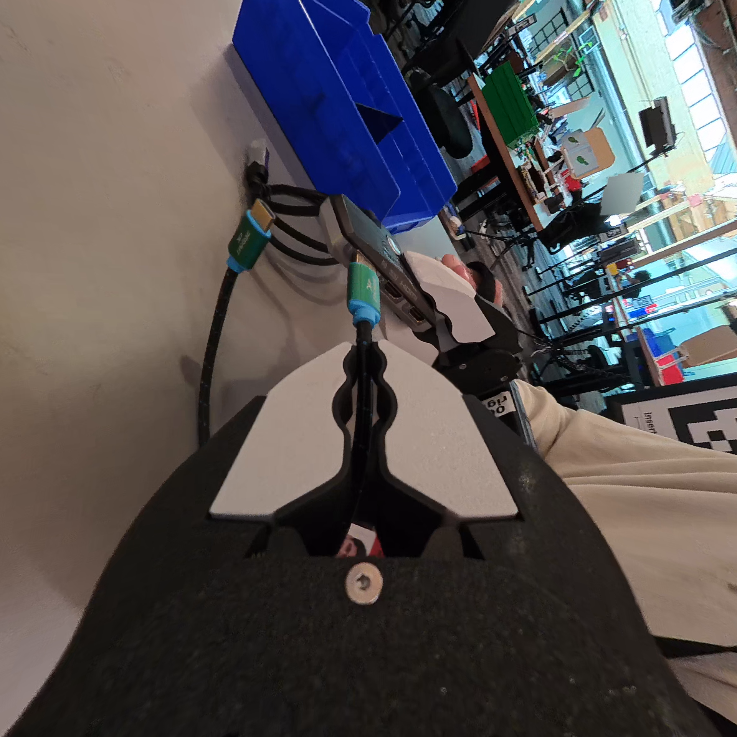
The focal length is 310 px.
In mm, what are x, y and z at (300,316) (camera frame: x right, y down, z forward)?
(-71, -54, 321)

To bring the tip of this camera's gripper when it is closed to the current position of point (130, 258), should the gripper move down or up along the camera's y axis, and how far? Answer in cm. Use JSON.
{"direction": "up", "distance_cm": 7.0}

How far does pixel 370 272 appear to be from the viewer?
15.5 centimetres

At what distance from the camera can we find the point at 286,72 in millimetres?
351

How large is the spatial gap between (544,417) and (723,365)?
4.499m

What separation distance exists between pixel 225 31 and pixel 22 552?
0.541 metres

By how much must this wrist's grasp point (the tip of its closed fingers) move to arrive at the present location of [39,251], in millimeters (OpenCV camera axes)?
(-201, -62, 47)

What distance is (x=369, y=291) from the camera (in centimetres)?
14.9

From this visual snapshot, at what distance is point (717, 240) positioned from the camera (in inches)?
187.43

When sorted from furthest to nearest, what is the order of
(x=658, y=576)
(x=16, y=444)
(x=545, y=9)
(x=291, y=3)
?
(x=545, y=9) > (x=291, y=3) > (x=658, y=576) > (x=16, y=444)

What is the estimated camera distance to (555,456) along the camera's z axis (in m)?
0.445

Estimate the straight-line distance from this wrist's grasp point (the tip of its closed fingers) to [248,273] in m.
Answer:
0.202

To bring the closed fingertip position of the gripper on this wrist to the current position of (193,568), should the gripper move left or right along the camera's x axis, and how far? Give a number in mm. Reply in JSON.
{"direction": "left", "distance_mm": 30}

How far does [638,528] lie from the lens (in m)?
0.318

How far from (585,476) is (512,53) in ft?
20.056

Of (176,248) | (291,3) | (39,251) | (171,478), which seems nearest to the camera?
(171,478)

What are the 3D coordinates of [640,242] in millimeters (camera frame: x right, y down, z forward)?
(2695, -1244, 3059)

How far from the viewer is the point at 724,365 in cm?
326.9

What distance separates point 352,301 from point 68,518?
0.627ft

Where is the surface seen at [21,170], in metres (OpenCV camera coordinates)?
(-0.220, -0.125, 0.196)

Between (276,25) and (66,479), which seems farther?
(276,25)

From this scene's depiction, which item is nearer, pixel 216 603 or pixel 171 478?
pixel 216 603

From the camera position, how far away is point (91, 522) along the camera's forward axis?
17.1 centimetres

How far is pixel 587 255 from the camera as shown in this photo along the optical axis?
4306mm

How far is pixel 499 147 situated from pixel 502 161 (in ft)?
0.291

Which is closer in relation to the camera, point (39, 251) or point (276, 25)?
point (39, 251)

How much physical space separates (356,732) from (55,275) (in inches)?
10.56
